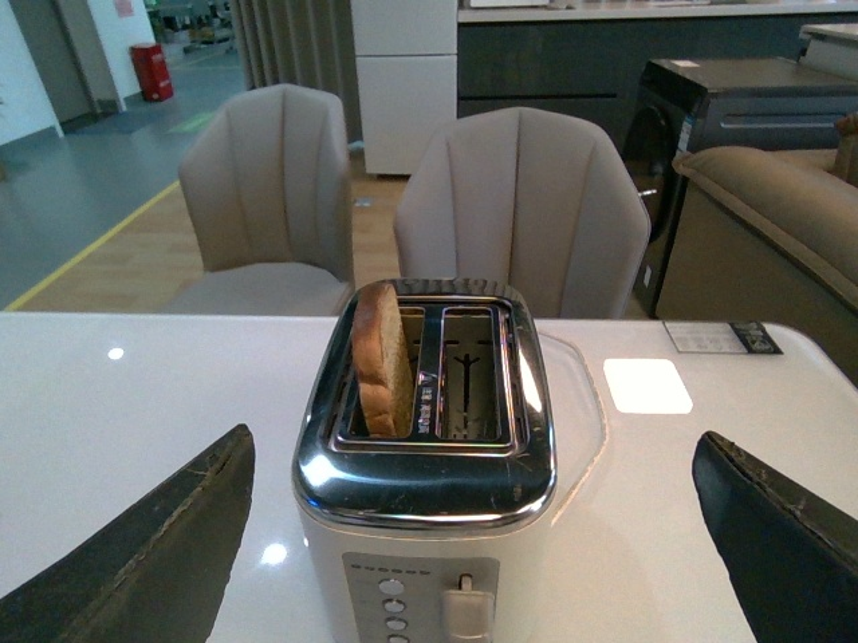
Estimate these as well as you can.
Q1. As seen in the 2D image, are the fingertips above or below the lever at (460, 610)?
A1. above

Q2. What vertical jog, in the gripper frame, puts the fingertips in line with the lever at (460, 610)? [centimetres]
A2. down: 21.5

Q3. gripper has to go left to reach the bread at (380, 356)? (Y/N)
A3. Y

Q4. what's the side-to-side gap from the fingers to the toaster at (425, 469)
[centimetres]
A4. left: 1.0

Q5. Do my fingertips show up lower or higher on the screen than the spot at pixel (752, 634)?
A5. higher

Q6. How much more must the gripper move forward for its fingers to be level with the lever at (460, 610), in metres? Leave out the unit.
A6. 0.101

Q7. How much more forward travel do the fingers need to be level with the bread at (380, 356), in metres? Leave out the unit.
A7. 0.201

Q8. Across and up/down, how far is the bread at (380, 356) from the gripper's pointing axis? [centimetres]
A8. left: 3.9 and down: 11.2

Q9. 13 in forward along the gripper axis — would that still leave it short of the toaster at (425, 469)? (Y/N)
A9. N

